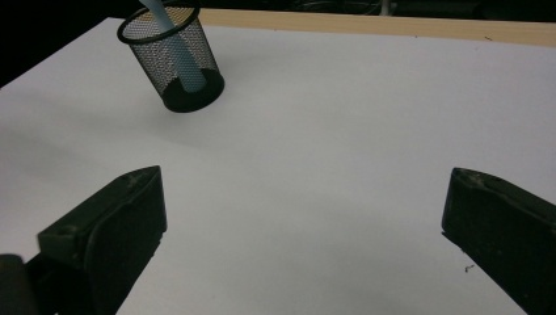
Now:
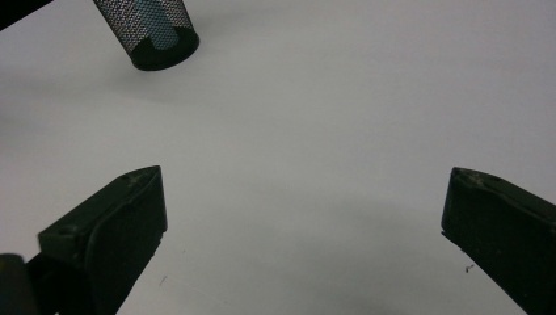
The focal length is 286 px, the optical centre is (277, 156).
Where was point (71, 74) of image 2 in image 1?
[108, 109]
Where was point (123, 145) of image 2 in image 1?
hidden
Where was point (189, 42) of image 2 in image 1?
[215, 85]
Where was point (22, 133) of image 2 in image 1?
[68, 167]
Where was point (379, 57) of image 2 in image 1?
[390, 113]
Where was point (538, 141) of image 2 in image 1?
hidden
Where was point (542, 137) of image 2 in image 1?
hidden
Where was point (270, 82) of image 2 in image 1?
[289, 132]
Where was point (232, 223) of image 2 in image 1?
[254, 273]
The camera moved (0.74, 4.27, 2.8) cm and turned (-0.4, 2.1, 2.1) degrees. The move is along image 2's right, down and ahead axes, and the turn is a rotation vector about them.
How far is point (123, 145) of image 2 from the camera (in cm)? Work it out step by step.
In image 1: hidden, so can't triangulate
Estimated depth ≈ 24.8 cm
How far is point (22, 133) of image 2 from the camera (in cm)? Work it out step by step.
In image 1: (68, 167)
Lens distortion: small
With the camera's turn undone = (68, 167) rotated by (0.4, -2.1, -2.1) degrees = (52, 173)
Shift in y = 173 - 133 = 40 px
Pixels from centre = 173 - 156 = 17 px
Depth = (focal length × move down - pixels from centre × move ahead) / shift = (286 × 4.27 - 17 × 2.8) / 40 = (1221.22 - 47.6) / 40 = 1173.62 / 40 = 29.3 cm
